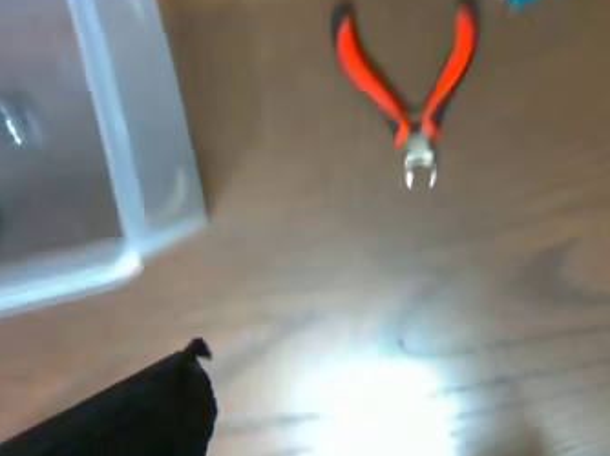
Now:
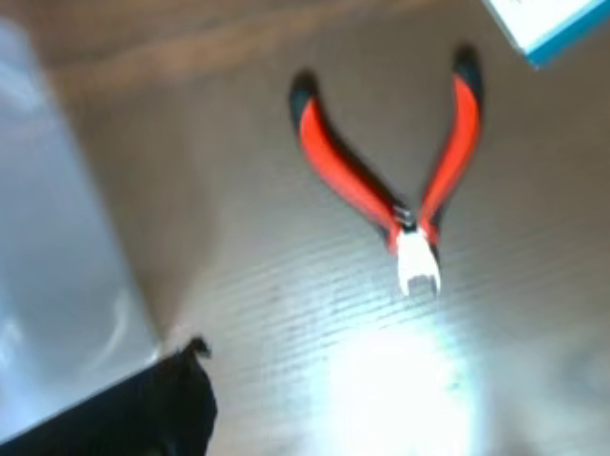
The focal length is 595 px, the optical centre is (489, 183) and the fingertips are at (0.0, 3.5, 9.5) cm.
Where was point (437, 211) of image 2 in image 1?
[437, 111]
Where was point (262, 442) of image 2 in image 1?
[281, 306]
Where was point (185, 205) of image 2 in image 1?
[244, 100]
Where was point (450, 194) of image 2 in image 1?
[447, 98]
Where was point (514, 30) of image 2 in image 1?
out of view
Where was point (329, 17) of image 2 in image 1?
out of view
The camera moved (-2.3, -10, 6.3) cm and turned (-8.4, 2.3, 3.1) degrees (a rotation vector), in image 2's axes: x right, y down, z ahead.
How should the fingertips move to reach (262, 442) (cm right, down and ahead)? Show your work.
Match in image 1: (281, 306)
Lens distortion: small
Without the rotation = (281, 306) rotated by (8.4, -2.3, -3.1) degrees = (263, 230)
Disparity in y = 230 - 442 = -212 px
Pixels from centre = 230 - 183 = 47 px
Depth = (focal length · move down - pixels from centre · move ahead) / disparity = (595 · (-10) - 47 · 6.3) / (-212) = (-5950 - 296.1) / (-212) = -6246.1 / (-212) = 29.5 cm
Right of the camera ≈ -11.4 cm
Down from the camera ≈ 13.0 cm
From the fingertips = (right, down, depth) - fingertips = (-11.4, 13.0, 29.5) - (0.0, 3.5, 9.5) = (-11.4, 9.5, 20.0) cm
Would the fingertips close on that exact spot? no
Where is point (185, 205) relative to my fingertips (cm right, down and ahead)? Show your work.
Match in image 1: (244, 100)
Lens distortion: small
Without the rotation = (244, 100) rotated by (8.4, -2.3, -3.1) degrees = (201, 21)
Disparity in y = 21 - 205 = -184 px
Pixels from centre = 21 - 183 = -162 px
Depth = (focal length · move down - pixels from centre · move ahead) / disparity = (595 · (-10) - (-162) · 6.3) / (-184) = (-5950 - (-1020.6)) / (-184) = -4929.4 / (-184) = 26.8 cm
Right of the camera = (x - centre x) · depth / focal length = (185 - 489) · 26.8 / 595 = -13.7 cm
Down from the camera = (y - centre y) · depth / focal length = (205 - 183) · 26.8 / 595 = 1.0 cm
From the fingertips = (right, down, depth) - fingertips = (-13.7, 1.0, 26.8) - (0.0, 3.5, 9.5) = (-13.7, -2.5, 17.3) cm
Would the fingertips close on that exact spot? no
